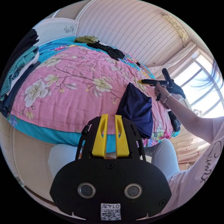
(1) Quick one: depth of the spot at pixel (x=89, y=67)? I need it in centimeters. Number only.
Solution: 32.7
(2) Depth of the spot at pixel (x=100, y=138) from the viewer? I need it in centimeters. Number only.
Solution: 7.5
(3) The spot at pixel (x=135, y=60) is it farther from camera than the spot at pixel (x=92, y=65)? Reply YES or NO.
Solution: YES.
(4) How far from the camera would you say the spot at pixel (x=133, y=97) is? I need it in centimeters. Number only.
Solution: 39.9
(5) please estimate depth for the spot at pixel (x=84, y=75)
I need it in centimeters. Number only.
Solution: 28.3
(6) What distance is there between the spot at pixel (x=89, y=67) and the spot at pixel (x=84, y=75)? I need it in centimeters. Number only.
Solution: 9.7
